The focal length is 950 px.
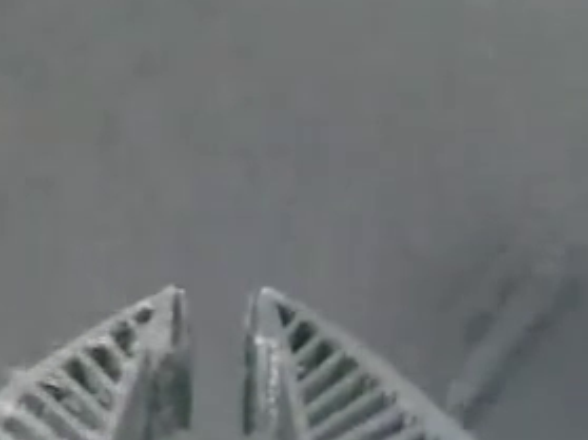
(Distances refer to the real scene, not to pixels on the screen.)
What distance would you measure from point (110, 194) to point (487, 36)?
0.10m

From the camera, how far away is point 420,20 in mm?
234

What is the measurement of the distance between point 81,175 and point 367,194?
0.216 feet

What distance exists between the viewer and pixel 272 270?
213 millimetres

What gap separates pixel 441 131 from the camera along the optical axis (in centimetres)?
22.5

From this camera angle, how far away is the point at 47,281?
210mm

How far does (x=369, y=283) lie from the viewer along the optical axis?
213 mm

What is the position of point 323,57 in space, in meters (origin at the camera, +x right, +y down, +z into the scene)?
(0.007, -0.039, 0.229)

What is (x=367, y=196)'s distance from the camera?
219 millimetres

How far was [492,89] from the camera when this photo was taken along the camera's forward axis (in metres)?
0.23

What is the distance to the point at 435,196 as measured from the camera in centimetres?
22.0

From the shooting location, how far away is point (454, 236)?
0.22m

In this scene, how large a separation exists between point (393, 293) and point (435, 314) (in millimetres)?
10

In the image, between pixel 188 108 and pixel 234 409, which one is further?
pixel 188 108

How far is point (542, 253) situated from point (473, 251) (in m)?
0.01

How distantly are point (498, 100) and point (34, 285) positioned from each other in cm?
11.5

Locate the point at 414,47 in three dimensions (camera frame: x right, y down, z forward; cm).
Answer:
(2.9, -4.2, 23.1)

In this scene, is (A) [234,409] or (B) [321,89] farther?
(B) [321,89]

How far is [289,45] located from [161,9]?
33 millimetres

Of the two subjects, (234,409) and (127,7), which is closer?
(234,409)

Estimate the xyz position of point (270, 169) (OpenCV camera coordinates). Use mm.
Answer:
(-5, -12, 220)
